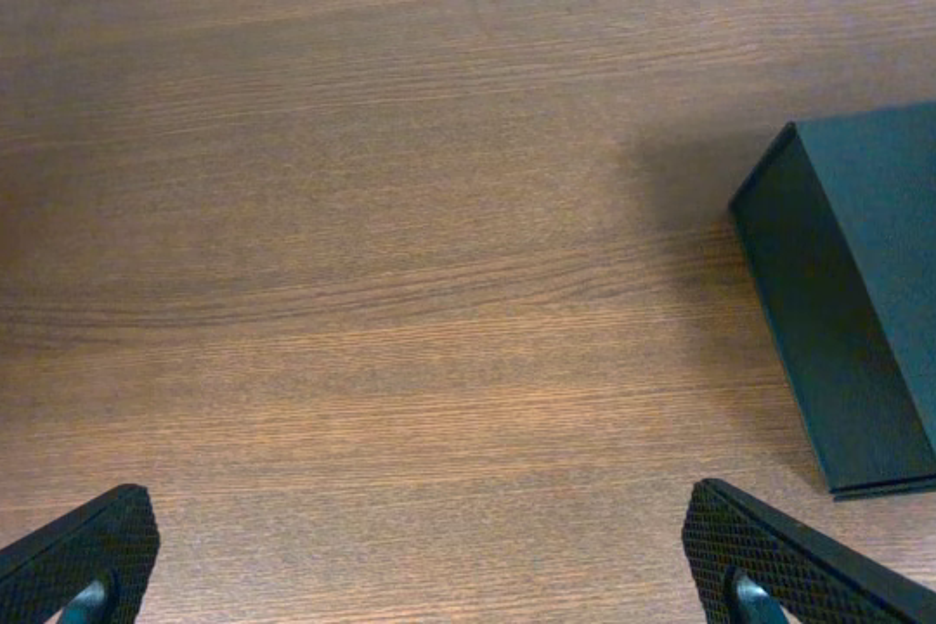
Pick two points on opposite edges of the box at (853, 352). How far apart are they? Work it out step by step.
Actual span ≈ 19.2 cm
Edges: (853, 115), (853, 496)
Span in pixels = 496 - 115 = 381 px
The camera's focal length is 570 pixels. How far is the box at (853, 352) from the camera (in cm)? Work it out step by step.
Depth = focal length × actual span / span in pixels = 570 × 19.2 / 381 = 28.7 cm
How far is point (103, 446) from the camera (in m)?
0.34
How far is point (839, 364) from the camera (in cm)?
27.8
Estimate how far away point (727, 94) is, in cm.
39.6
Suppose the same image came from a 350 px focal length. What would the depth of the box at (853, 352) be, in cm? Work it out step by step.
Depth = focal length × actual span / span in pixels = 350 × 19.2 / 381 = 17.6 cm
